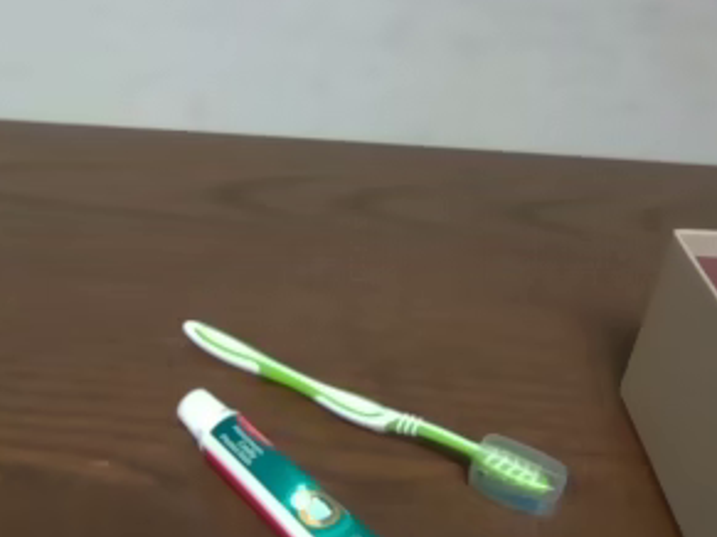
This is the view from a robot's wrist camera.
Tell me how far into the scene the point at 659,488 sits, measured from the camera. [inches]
13.4 inches
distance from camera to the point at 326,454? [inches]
13.3 inches
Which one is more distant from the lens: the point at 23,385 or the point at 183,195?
the point at 183,195
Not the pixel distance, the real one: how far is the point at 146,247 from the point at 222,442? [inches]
7.1 inches
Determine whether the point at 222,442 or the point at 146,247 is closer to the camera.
the point at 222,442
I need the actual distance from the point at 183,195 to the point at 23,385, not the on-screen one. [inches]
7.7 inches
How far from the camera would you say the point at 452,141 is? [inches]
24.6 inches
